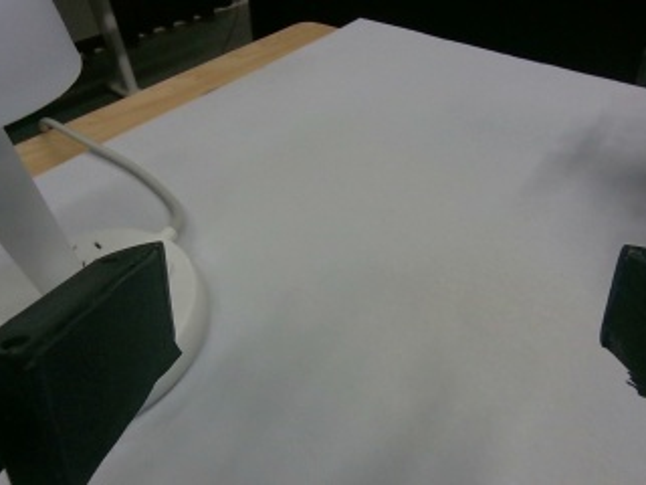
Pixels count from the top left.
- In this image, is the surface at (408, 364) over 50 cm away from the camera? (yes/no)
- no
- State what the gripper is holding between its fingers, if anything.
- Nothing, it's empty
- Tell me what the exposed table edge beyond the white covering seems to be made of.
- Light-coloured wood
- Say the depth of the surface at (519, 449).
- 19 cm.
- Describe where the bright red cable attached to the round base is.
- The cable is white, not red; it's on the left
- Compare the depth of the stem @ (7, 203) and the surface at (130, 380). Which is farther?
- The stem @ (7, 203) is further.
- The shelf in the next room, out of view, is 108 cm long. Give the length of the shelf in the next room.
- 108 cm
